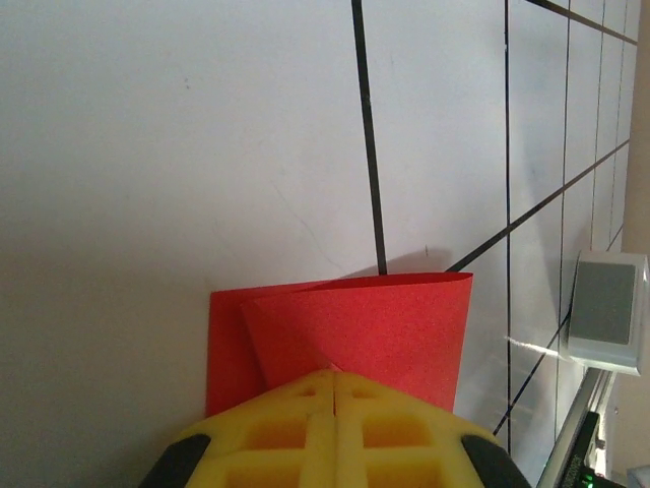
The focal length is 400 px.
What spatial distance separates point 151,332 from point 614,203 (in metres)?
0.495

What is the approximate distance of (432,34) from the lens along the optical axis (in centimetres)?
12.1

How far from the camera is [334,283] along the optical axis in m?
0.097

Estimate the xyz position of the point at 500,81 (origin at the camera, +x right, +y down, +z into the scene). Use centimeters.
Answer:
(7.3, -6.7, 16.3)

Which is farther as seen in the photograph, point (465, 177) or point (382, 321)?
point (465, 177)

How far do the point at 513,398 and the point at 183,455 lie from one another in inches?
8.16

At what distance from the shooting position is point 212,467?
5.7 cm

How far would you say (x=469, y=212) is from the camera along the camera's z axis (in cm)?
15.3

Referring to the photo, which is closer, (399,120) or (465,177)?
(399,120)

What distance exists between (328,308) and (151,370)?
0.040 meters

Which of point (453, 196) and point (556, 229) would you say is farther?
point (556, 229)

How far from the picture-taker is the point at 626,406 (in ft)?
1.960

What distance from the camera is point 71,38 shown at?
0.054 m

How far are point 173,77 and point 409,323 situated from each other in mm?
83

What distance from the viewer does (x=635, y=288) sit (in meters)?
0.277

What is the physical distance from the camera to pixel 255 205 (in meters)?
0.079

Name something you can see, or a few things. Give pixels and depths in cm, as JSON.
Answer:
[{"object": "doubled paper", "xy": [386, 320], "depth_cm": 10.5}]

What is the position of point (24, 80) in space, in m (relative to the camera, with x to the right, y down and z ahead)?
(-0.038, -0.021, 0.051)
